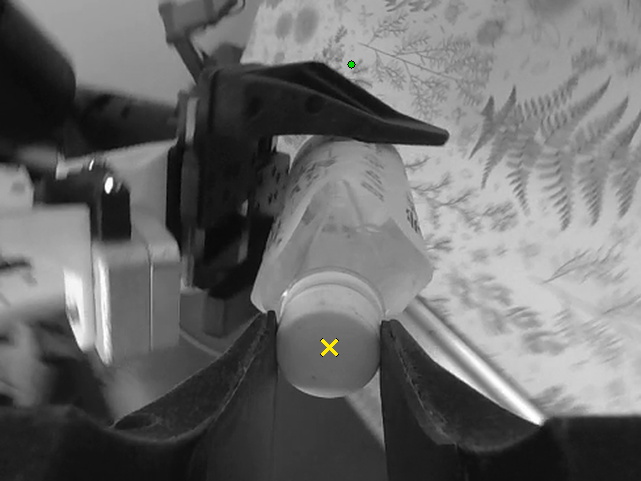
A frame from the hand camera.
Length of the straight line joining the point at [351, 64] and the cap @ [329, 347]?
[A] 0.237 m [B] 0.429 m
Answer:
B
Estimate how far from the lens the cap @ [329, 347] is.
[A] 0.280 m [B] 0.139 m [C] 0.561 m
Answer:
B
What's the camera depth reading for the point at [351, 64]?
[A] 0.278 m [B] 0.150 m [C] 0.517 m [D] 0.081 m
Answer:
C
